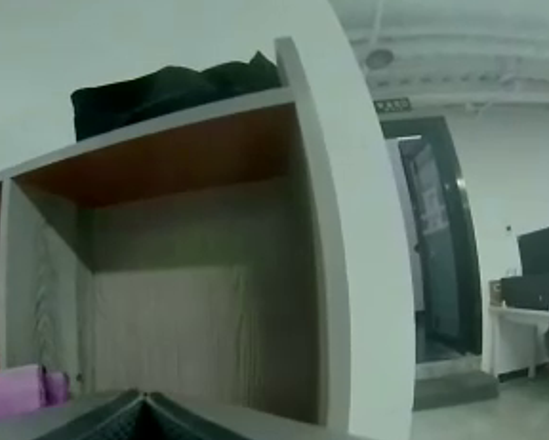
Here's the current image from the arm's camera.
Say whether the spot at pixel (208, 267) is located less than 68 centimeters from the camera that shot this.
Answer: Yes
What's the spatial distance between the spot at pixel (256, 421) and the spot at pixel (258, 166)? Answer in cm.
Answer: 22.8
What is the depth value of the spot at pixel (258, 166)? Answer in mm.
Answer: 278
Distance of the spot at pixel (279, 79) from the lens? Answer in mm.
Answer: 229
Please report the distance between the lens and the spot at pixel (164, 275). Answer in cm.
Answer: 29.6
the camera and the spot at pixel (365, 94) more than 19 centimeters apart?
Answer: Yes
